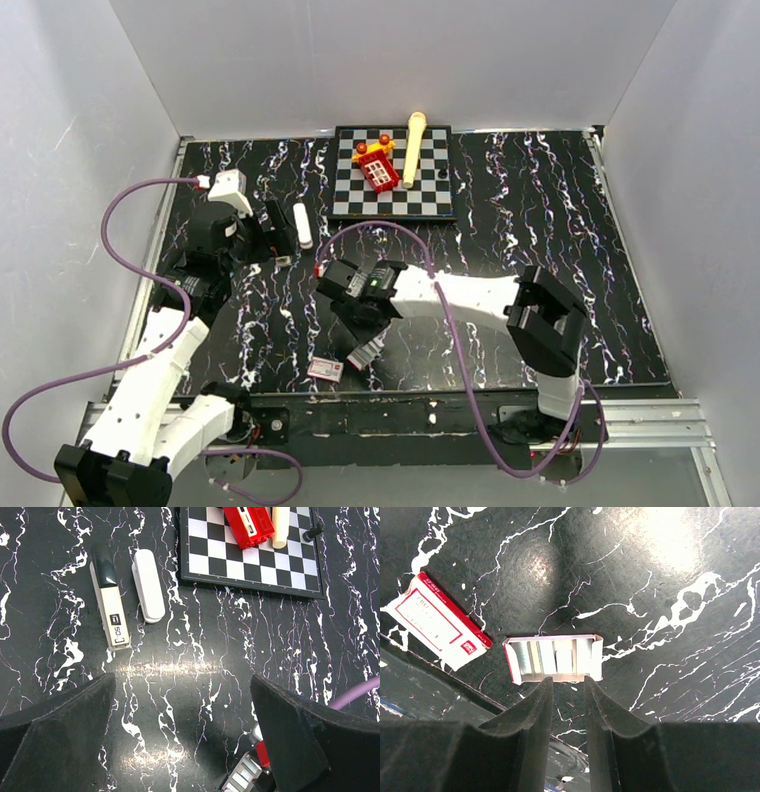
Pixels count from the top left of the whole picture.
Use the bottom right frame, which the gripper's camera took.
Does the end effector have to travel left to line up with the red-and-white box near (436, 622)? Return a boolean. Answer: true
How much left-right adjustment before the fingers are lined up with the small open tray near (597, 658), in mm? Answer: 22 mm right, more or less.
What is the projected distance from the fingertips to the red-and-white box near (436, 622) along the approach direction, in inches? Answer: Approximately 1.7 in.
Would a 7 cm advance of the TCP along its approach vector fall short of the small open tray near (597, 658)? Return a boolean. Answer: false
